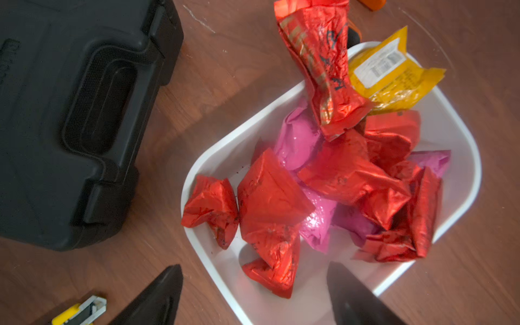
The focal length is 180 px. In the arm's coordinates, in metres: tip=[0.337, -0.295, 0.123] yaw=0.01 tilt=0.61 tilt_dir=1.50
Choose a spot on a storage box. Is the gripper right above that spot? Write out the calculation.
Storage box: at (461, 132)
Where the gripper would land: (253, 243)
Offset right in the picture ≈ 0.185 m
Offset up in the picture ≈ 0.087 m
Picture right, in the arm's axes = (cos(yaw), sin(yaw)) = (cos(0.01), sin(0.01)) = (1.000, 0.010)
Picture up, in the arm's axes = (-sin(yaw), cos(yaw)) = (-0.010, 1.000)
Move = offset right × picture right + offset up × picture up = 0.185 × (1.000, 0.010) + 0.087 × (-0.010, 1.000) = (0.184, 0.089) m
Target = tip + move = (0.337, -0.295) + (0.184, 0.089) = (0.521, -0.206) m
Distance to move = √(0.184² + 0.089²) = 0.204 m
Lined up (within 0.02 m)? 0.204 ≥ 0.02, so no
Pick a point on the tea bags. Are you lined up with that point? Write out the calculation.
Tea bags: at (270, 197)
Where the gripper would land: (253, 243)
Offset right in the picture ≈ 0.012 m
Offset up in the picture ≈ 0.035 m
Picture right, in the arm's axes = (cos(yaw), sin(yaw)) = (cos(0.01), sin(0.01)) = (1.000, 0.010)
Picture up, in the arm's axes = (-sin(yaw), cos(yaw)) = (-0.010, 1.000)
Move = offset right × picture right + offset up × picture up = 0.012 × (1.000, 0.010) + 0.035 × (-0.010, 1.000) = (0.012, 0.035) m
Target = tip + move = (0.337, -0.295) + (0.012, 0.035) = (0.349, -0.260) m
Distance to move = √(0.012² + 0.035²) = 0.037 m
Lined up (within 0.02 m)? 0.037 ≥ 0.02, so no
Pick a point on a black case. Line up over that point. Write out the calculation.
Black case: at (42, 126)
Where the gripper would land: (253, 243)
Offset right in the picture ≈ -0.165 m
Offset up in the picture ≈ 0.087 m
Picture right, in the arm's axes = (cos(yaw), sin(yaw)) = (cos(0.01), sin(0.01)) = (1.000, 0.010)
Picture up, in the arm's axes = (-sin(yaw), cos(yaw)) = (-0.010, 1.000)
Move = offset right × picture right + offset up × picture up = -0.165 × (1.000, 0.010) + 0.087 × (-0.010, 1.000) = (-0.166, 0.085) m
Target = tip + move = (0.337, -0.295) + (-0.166, 0.085) = (0.171, -0.210) m
Distance to move = √((-0.166)² + 0.085²) = 0.186 m
Lined up to begin with (within 0.02 m)? 0.186 ≥ 0.02, so no
